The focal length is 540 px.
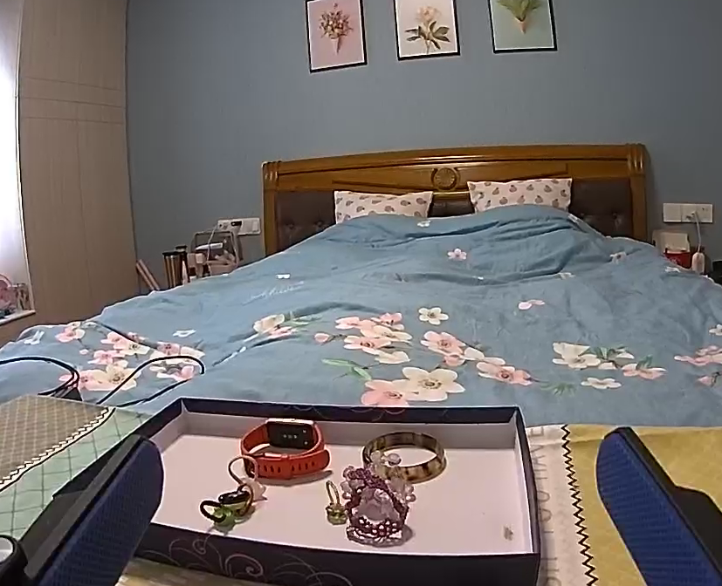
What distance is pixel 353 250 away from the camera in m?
2.001

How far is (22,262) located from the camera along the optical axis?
2.262 meters

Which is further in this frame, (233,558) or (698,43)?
(698,43)

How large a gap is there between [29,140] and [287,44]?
140.9 cm

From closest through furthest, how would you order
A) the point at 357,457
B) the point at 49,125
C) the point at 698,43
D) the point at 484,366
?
the point at 357,457, the point at 484,366, the point at 698,43, the point at 49,125

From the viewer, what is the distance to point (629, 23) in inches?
80.22

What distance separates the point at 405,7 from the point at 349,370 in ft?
7.193

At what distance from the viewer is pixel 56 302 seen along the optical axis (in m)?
2.444

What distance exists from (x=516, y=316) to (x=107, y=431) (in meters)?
0.886

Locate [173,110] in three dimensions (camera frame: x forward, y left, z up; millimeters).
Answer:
(2807, 1075, 1039)

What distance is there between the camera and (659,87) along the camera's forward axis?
6.766 feet

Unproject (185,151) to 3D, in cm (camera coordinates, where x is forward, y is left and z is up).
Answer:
(283.1, 98.8, 79.4)

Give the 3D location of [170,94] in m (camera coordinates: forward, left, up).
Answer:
(2.799, 1.099, 1.136)

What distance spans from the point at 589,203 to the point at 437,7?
1171 mm

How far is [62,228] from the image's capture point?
247.7cm

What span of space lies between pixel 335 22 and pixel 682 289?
207.3cm

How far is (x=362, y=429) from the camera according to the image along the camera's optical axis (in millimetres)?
432

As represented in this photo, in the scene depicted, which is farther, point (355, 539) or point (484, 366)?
point (484, 366)

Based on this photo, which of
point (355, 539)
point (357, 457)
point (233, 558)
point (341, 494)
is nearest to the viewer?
point (233, 558)

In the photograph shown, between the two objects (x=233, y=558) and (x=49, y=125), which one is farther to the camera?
(x=49, y=125)

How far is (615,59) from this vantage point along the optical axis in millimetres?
2099

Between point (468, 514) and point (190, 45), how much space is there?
302.5 centimetres

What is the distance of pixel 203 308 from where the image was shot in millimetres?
1382
